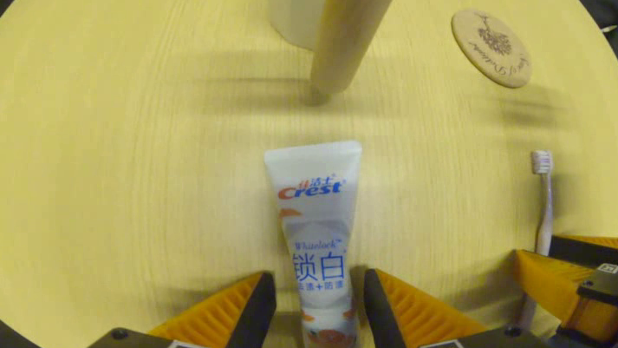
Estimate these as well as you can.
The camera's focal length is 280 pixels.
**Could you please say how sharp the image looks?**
Slightly soft and blurry

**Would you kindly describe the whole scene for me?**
A tube of Crest toothpaste lies on a pale wood-grain table, close to a gripper with orange and black fingers. A toothbrush lies near another orange and black gripper on the right. Farther back are a round coaster with dark markings and a pale cylindrical object with a tan, rod-like part in front of it.

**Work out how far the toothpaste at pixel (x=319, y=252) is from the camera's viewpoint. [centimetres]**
14.0 centimetres

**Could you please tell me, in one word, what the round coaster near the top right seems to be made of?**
Wood

